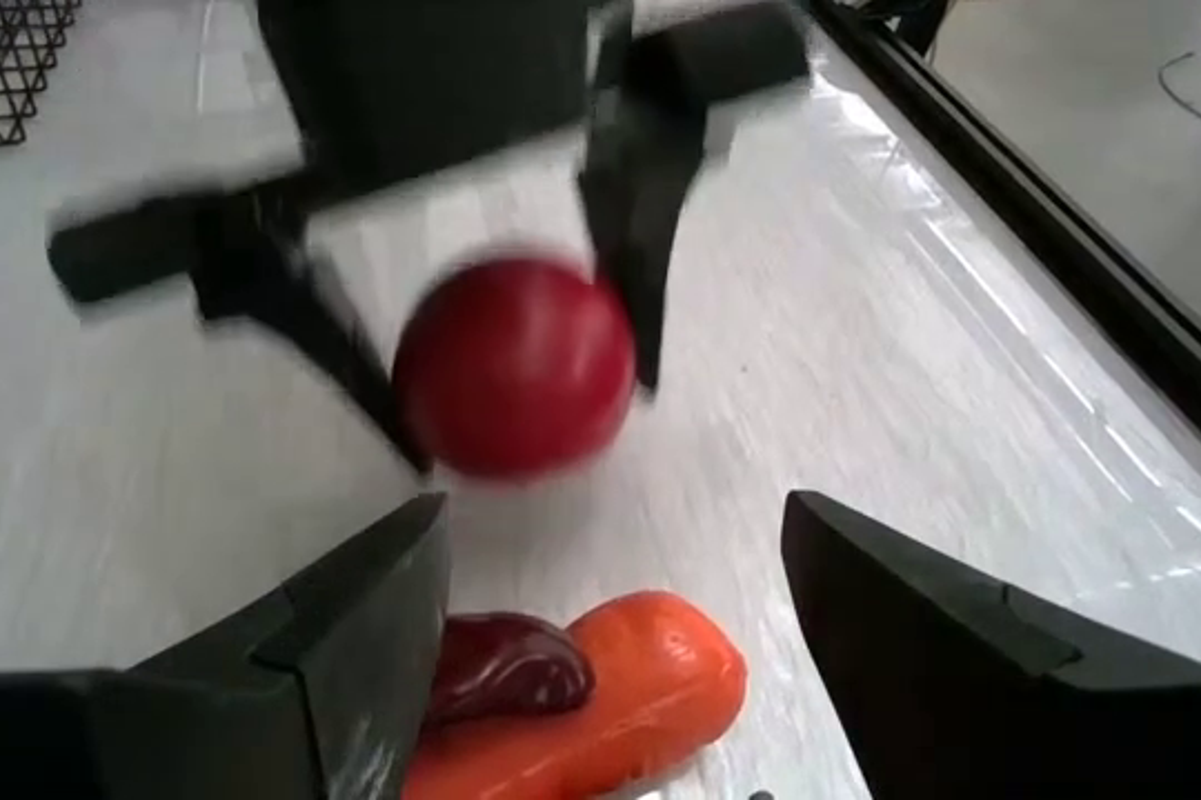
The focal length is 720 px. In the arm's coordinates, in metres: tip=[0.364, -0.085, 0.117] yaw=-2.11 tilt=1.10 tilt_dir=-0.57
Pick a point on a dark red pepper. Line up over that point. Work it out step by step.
Dark red pepper: pixel (514, 670)
Where the gripper would land: (580, 705)
Error right in the image ≈ -0.016 m
Error up in the image ≈ 0.005 m
Image right, in the arm's axes = (cos(yaw), sin(yaw)) = (cos(-2.11), sin(-2.11)) = (-0.513, -0.858)
Image up, in the arm's axes = (-sin(yaw), cos(yaw)) = (0.858, -0.513)
Move = error right · image right + error up · image up = -0.016 · (-0.513, -0.858) + 0.005 · (0.858, -0.513) = (0.012, 0.011) m
Goal = tip + move = (0.364, -0.085) + (0.012, 0.011) = (0.376, -0.074) m
Length of the move = √(0.012² + 0.011²) = 0.016 m
Lined up before the move (within 0.02 m)? 0.016 < 0.02, so yes
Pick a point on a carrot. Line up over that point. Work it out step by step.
Carrot: pixel (668, 665)
Where the gripper would land: (580, 705)
Error right in the image ≈ 0.022 m
Error up in the image ≈ 0.012 m
Image right, in the arm's axes = (cos(yaw), sin(yaw)) = (cos(-2.11), sin(-2.11)) = (-0.513, -0.858)
Image up, in the arm's axes = (-sin(yaw), cos(yaw)) = (0.858, -0.513)
Move = error right · image right + error up · image up = 0.022 · (-0.513, -0.858) + 0.012 · (0.858, -0.513) = (-0.001, -0.025) m
Goal = tip + move = (0.364, -0.085) + (-0.001, -0.025) = (0.363, -0.110) m
Length of the move = √((-0.001)² + (-0.025)²) = 0.025 m
Lined up before the move (within 0.02 m)? 0.025 ≥ 0.02, so no
